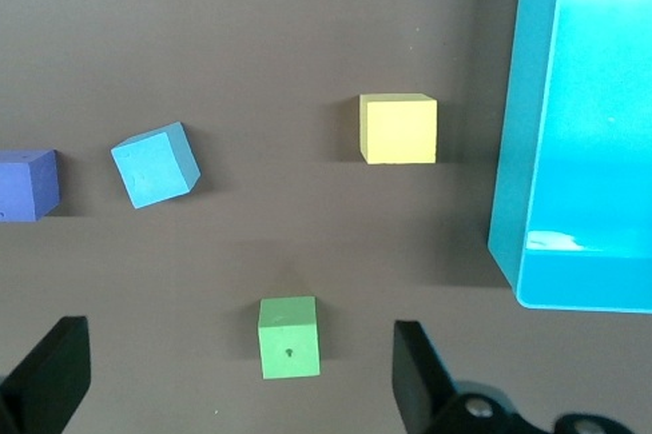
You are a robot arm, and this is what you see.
> After img = np.flipud(img), which side of the blue block located at (156, 162) is the green cube located at (286, 318) on, right or left?
right
> In the camera's view, would moving the gripper a little to the left bring it sideways nearer to the blue block located at (156, 162)?
yes
> In a NumPy image array indexed as img[row, col] with row 0 at the top, is the row index of the blue block located at (156, 162) smaller than that of the green cube located at (286, 318)?
yes
